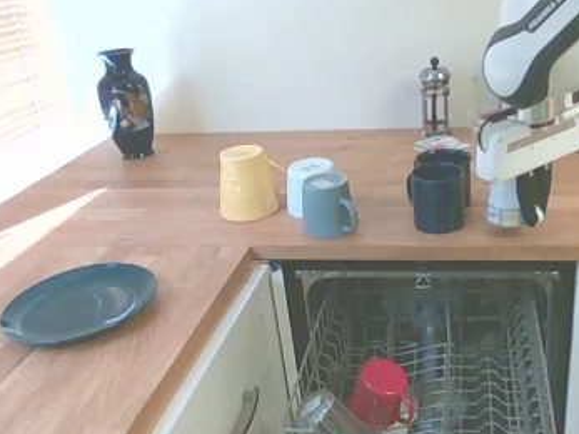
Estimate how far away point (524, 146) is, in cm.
93.5
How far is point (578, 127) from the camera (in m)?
0.99
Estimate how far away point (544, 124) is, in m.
0.93
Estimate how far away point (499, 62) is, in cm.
77.8
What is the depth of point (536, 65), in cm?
74.5
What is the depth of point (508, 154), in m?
0.92
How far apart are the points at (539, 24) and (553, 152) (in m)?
0.29
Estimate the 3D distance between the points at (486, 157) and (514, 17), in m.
0.19
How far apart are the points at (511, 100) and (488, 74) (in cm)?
4.3
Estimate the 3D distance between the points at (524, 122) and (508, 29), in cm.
18.6
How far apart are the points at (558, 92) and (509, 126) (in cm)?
12.6
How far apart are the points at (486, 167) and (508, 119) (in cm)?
7.4
